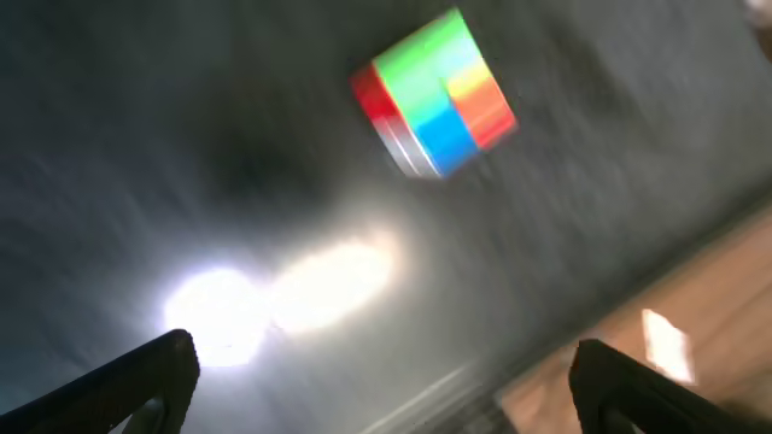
Input: For alignment with the multicoloured cube at (437, 94), would you move the gripper left or right?
Output: Right for the multicoloured cube at (437, 94).
Input: What is the remaining forward travel for the fingers to reach the multicoloured cube at (437, 94) in millimetres?
Output: About 118 millimetres along the axis.
Input: The multicoloured cube at (437, 94) - up or down from the tool axis in the wrist image?
Output: Nudge it up.
